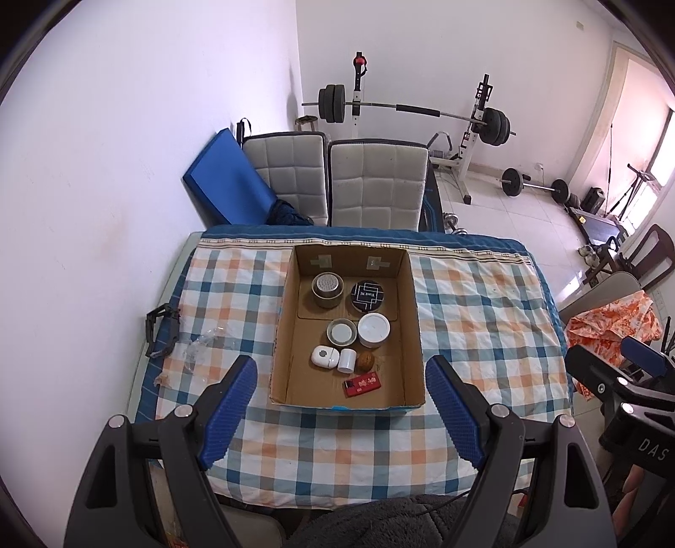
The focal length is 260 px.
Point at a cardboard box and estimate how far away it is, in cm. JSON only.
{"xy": [298, 383], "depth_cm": 50.9}
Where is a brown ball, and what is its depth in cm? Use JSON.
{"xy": [366, 360], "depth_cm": 50.7}
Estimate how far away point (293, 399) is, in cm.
48.8
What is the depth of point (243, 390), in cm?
9.8
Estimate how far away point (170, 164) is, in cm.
61.6
